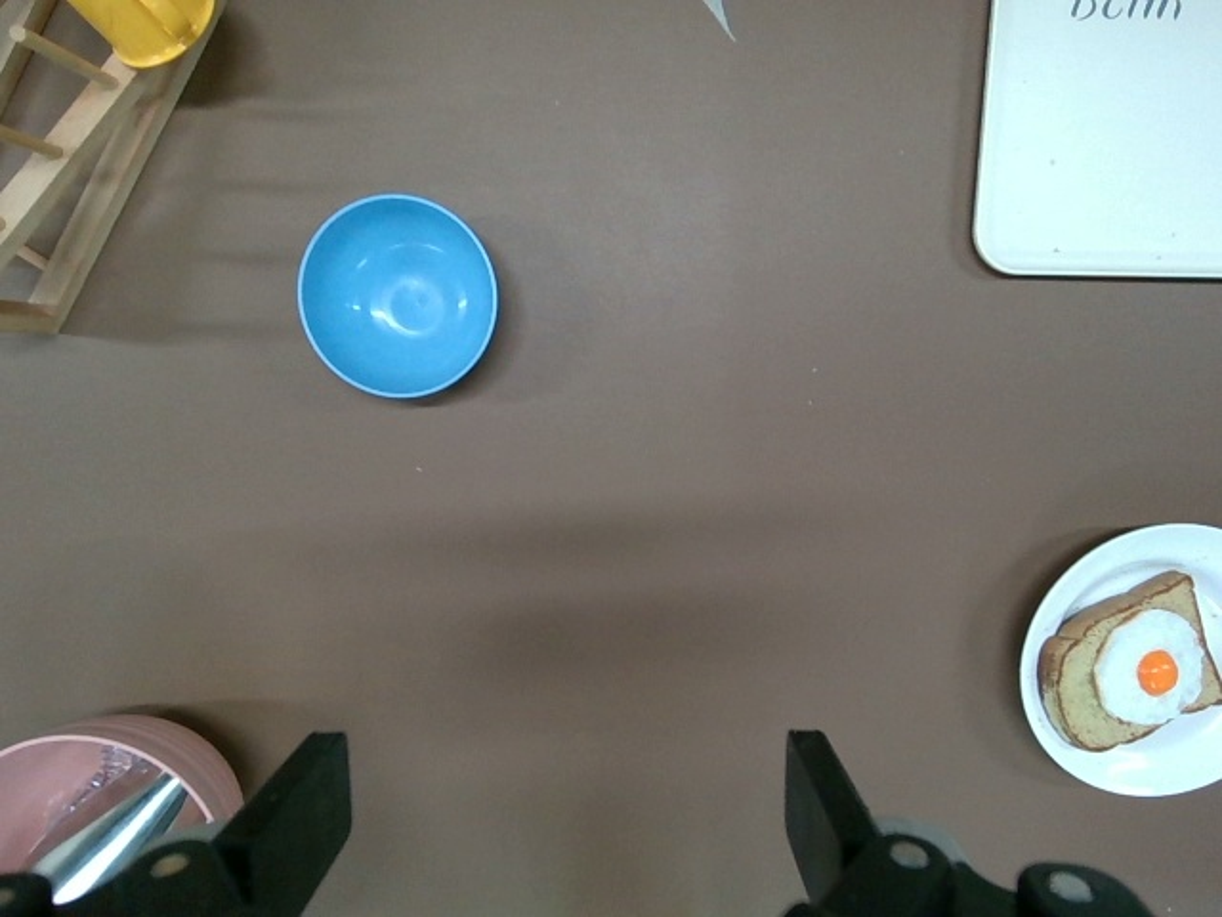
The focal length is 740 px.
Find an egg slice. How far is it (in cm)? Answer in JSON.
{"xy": [1152, 660], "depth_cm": 54.6}
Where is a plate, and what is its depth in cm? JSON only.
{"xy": [1177, 759], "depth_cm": 58.2}
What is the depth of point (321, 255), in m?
0.49
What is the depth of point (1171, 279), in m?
0.55
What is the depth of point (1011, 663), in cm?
59.0
